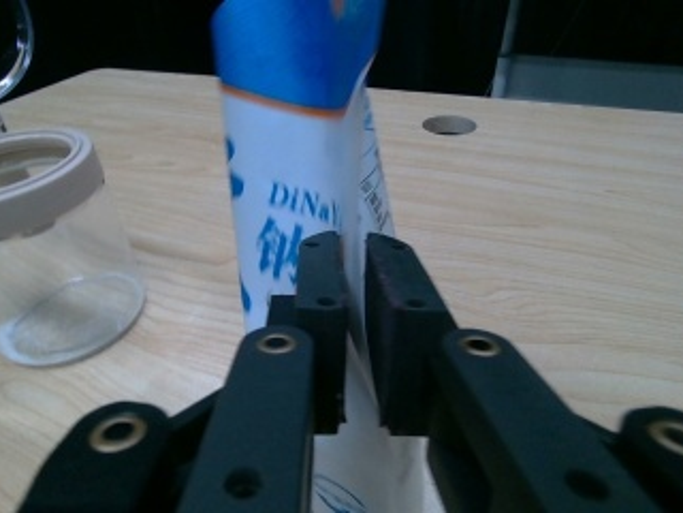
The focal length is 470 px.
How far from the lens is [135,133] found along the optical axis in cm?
45.9

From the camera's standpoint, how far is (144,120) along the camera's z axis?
488mm

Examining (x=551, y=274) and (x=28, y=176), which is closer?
(x=28, y=176)

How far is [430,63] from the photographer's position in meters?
1.553

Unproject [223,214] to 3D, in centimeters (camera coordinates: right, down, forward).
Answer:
(-8.5, -3.0, 32.8)

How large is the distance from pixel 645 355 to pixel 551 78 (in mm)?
1491

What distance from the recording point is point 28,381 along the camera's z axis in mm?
213

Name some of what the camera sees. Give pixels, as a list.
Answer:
- clear jar [22, 244]

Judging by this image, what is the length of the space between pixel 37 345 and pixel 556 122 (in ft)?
1.431

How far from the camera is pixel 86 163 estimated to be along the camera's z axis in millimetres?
195

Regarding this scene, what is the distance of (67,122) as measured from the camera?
49.6 cm

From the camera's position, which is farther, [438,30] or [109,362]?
[438,30]

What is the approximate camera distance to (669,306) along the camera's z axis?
0.792 ft

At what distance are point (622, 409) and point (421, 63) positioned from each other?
4.947 feet

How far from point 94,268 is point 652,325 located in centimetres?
26.7

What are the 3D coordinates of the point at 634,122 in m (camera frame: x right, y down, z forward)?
(0.259, -0.118, 0.424)

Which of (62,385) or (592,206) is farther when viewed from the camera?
(592,206)

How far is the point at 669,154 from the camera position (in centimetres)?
37.2
